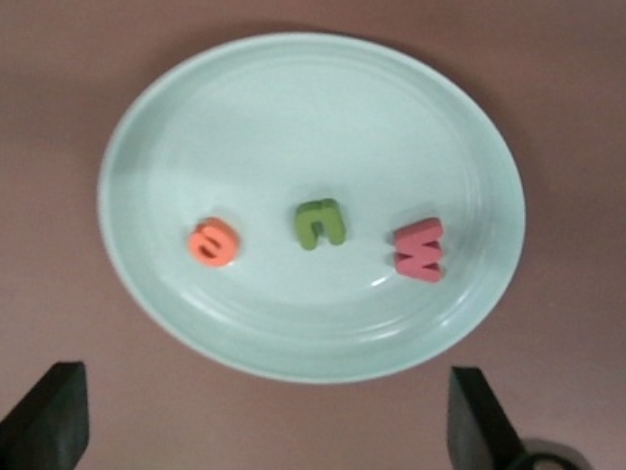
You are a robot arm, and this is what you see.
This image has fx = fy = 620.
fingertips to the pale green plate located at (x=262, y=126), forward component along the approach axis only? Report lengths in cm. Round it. Approx. 13 cm
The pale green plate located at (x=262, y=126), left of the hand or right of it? Left
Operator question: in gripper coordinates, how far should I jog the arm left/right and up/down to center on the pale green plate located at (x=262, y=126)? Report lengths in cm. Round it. 1 cm left / 6 cm up
